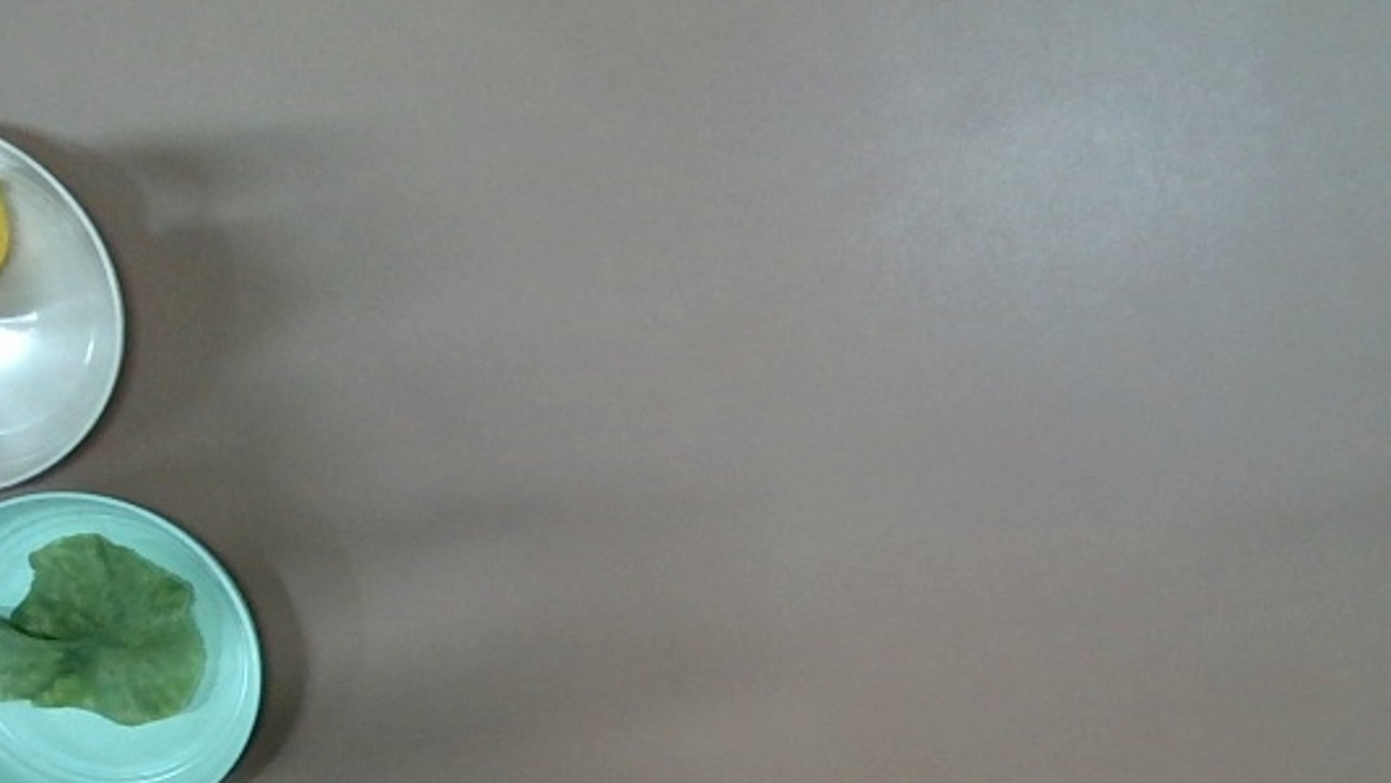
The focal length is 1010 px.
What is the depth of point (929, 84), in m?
0.542
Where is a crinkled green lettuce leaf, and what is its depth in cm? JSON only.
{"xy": [100, 638], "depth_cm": 56.4}
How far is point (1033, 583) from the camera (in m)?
0.583
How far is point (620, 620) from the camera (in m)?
0.583
